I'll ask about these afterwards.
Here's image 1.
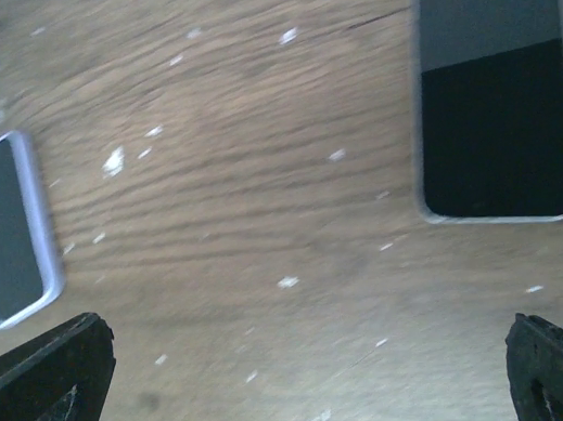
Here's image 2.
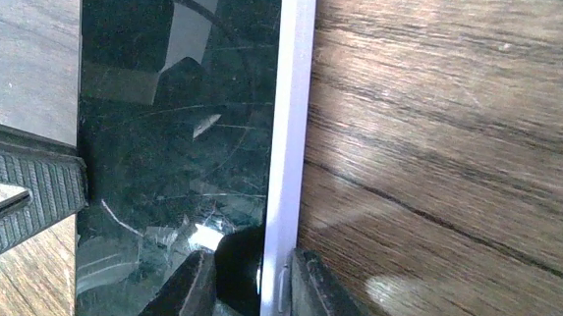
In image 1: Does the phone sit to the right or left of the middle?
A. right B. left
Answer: B. left
